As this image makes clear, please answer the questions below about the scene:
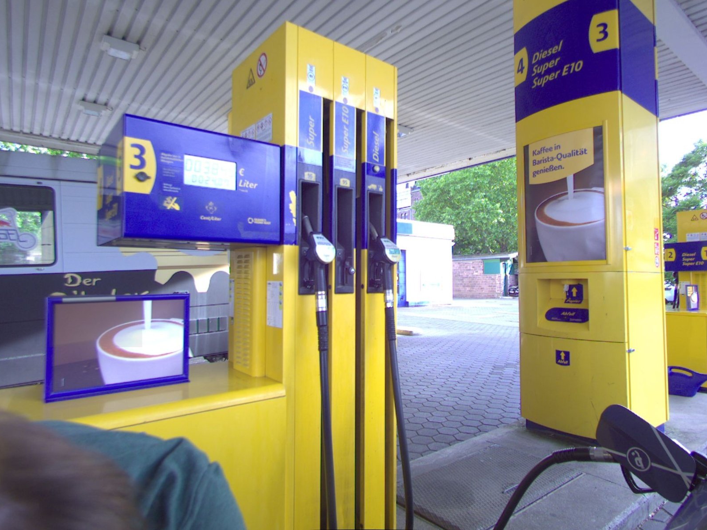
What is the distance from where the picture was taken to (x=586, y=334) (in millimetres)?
11885

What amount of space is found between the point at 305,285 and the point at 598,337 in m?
13.3

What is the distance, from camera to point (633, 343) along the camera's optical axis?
10.3 meters

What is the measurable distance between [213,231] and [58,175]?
405 cm

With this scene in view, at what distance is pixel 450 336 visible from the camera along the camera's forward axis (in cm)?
1064

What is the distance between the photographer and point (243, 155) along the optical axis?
1.41 m

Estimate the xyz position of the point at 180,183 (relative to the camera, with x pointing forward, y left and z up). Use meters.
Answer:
(1.23, 0.48, 0.22)

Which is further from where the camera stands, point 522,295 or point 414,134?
point 522,295

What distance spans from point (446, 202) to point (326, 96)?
135ft

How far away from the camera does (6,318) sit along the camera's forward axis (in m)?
4.21

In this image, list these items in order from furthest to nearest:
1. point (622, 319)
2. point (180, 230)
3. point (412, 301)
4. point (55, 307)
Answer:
point (412, 301) → point (622, 319) → point (55, 307) → point (180, 230)

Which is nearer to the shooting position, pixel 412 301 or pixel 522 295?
pixel 522 295

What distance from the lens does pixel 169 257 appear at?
501cm

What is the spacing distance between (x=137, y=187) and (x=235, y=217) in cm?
32

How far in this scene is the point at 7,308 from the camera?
4.19m

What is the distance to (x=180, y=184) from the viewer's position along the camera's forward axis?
1409 millimetres

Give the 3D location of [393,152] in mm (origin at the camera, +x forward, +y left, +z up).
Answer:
(1729, -158, 430)

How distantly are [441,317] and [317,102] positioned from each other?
16.0 metres

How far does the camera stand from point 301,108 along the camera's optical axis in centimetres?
171

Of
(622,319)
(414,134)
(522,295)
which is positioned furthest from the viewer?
(622,319)

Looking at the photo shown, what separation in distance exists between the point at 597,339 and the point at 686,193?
17.7 m

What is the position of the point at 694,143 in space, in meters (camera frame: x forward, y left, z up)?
(23.14, -18.46, 6.33)
